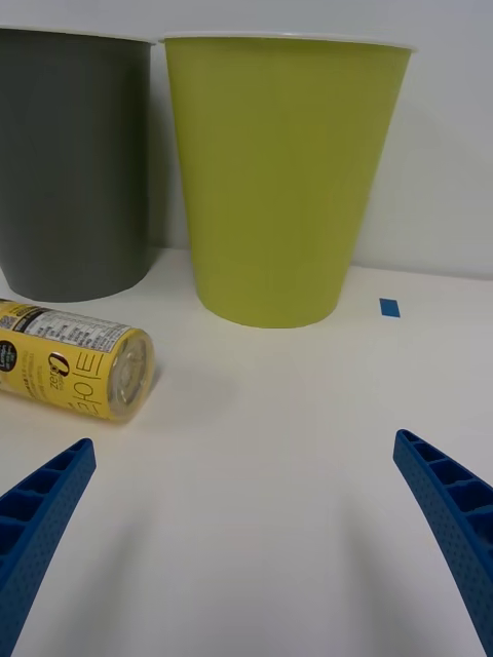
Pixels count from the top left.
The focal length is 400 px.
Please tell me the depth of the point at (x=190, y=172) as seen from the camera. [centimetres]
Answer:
Roughly 33.9 cm.
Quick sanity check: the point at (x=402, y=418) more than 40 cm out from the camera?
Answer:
no
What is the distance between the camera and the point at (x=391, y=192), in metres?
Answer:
About 0.471 m from the camera.
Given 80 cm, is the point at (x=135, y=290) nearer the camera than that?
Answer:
yes
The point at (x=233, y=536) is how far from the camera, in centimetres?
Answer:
About 21.5 cm.
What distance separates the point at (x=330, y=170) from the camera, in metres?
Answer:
That's 0.305 m.
